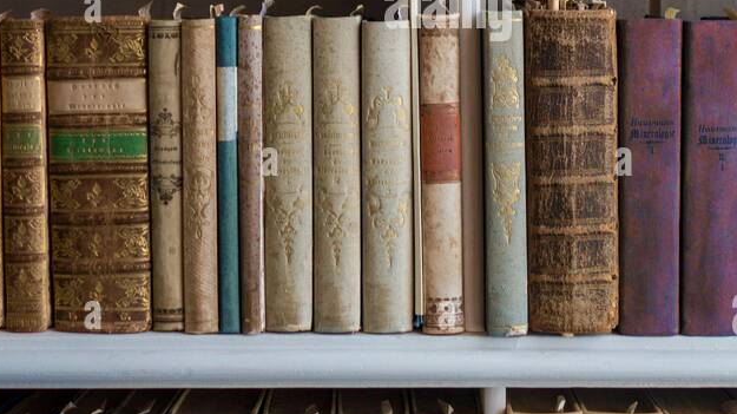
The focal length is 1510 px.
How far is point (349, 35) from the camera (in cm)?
91.5
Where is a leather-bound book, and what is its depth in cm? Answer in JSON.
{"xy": [572, 165], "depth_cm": 90.4}
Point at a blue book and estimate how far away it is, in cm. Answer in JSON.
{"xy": [226, 173], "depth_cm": 91.4}
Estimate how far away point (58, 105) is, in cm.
91.5
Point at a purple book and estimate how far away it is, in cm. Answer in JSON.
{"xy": [649, 175], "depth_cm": 91.4}
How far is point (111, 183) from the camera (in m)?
0.913
